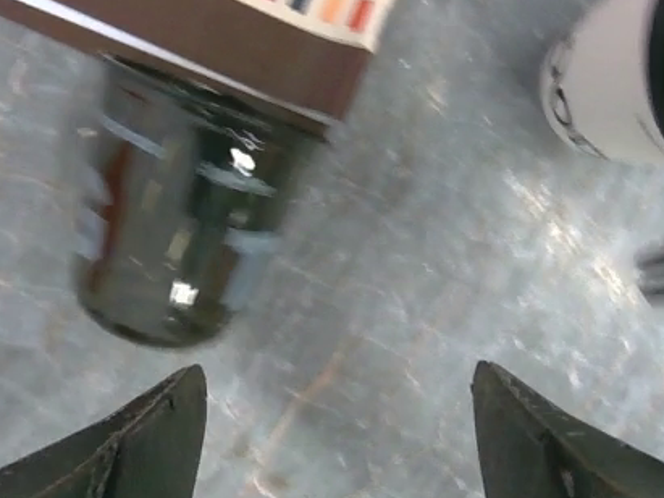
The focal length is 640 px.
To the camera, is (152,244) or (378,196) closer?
(152,244)

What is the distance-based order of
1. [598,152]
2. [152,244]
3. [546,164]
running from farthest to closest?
[546,164] > [598,152] > [152,244]

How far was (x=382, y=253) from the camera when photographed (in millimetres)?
296

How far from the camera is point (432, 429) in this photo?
308 millimetres

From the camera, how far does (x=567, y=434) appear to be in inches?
3.82

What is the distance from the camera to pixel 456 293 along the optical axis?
30.1 centimetres

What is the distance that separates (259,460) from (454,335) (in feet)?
0.368

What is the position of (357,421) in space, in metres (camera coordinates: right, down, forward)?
(0.013, 0.084, 0.304)

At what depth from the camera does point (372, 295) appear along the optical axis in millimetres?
298

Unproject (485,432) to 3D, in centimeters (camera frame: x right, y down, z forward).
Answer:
(3.3, 4.0, 13.3)

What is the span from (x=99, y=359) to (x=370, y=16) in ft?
0.632

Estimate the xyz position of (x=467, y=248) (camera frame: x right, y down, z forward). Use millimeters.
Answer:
(64, 0, 299)

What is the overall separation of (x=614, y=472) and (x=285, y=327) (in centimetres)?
22.3

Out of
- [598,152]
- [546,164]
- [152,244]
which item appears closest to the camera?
[152,244]

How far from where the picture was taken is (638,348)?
0.313 metres

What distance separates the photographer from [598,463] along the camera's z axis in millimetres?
85

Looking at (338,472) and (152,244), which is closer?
(152,244)

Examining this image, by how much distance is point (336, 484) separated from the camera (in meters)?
0.306

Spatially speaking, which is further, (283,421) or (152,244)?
(283,421)

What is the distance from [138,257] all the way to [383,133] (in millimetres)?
127

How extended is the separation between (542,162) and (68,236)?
0.218 m

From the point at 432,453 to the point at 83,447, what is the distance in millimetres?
244

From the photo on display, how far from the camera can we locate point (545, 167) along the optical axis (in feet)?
0.979
